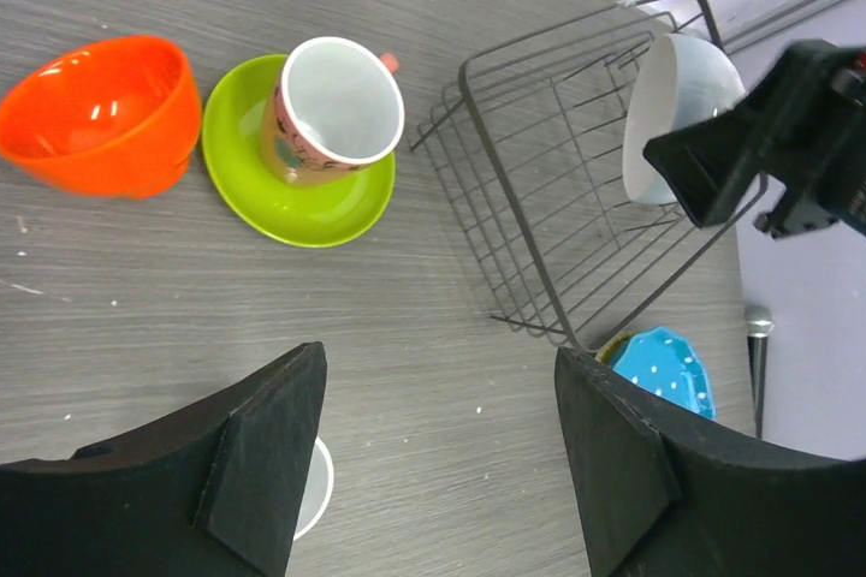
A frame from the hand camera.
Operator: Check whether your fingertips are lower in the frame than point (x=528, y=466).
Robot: No.
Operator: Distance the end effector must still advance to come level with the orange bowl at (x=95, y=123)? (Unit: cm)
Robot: 20 centimetres from the fingertips.
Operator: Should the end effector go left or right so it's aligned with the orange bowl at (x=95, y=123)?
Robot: It's left for the orange bowl at (x=95, y=123).
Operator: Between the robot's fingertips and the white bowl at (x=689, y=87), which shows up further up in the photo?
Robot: In the photo, the white bowl at (x=689, y=87) appears further up.
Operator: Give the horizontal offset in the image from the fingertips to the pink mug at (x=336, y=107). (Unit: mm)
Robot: 74 millimetres left.
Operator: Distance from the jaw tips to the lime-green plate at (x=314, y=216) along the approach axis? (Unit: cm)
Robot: The lime-green plate at (x=314, y=216) is 23 centimetres ahead.
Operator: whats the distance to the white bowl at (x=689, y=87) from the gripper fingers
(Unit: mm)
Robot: It measures 271 millimetres.
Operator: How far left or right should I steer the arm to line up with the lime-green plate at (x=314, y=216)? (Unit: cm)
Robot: Looks like 10 centimetres left.
